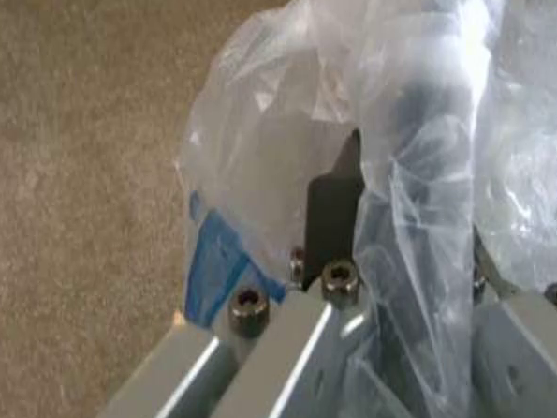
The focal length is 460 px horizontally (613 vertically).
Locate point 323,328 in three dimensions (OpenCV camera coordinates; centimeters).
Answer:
(0.9, 1.7, 8.6)

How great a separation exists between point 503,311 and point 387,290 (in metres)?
0.025

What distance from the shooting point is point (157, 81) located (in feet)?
1.774

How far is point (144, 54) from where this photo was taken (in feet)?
1.799

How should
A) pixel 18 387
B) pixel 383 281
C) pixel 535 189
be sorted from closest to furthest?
pixel 383 281, pixel 535 189, pixel 18 387

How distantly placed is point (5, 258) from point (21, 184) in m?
0.057

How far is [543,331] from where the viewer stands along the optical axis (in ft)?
0.256

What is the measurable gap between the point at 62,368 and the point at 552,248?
16.41 inches

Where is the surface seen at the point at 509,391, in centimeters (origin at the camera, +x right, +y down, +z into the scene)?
(4.5, 2.7, 8.6)

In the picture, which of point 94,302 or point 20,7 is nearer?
point 94,302

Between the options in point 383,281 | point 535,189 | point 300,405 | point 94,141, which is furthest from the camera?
point 94,141

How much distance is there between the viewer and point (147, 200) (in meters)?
0.494

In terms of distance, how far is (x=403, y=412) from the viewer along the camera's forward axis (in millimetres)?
98

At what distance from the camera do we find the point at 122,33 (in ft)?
1.814

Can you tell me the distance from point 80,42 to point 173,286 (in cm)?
24.3

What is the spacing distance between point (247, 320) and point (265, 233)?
0.157 feet

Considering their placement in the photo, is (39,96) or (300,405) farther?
(39,96)

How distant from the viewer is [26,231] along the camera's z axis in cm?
46.6

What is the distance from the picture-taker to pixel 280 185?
14.0 centimetres

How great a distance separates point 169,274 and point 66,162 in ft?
0.453

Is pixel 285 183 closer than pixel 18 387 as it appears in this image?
Yes

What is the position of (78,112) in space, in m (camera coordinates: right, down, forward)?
(-0.212, -0.078, 0.512)

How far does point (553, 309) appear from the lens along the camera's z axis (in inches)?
3.24
